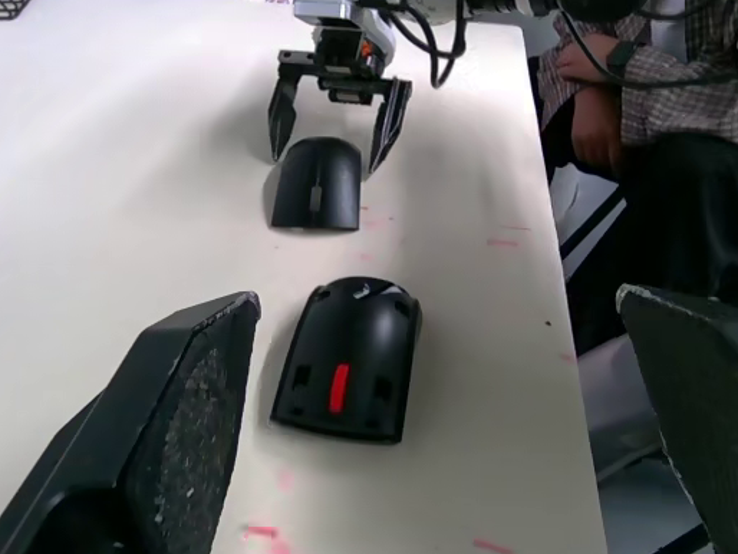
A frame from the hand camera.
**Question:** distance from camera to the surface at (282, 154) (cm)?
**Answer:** approximately 42.1 centimeters

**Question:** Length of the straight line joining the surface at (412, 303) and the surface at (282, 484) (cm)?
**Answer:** approximately 10.8 centimeters

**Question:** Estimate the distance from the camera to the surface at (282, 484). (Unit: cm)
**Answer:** approximately 22.9 centimeters

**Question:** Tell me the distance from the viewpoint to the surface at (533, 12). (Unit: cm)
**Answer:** approximately 41.2 centimeters

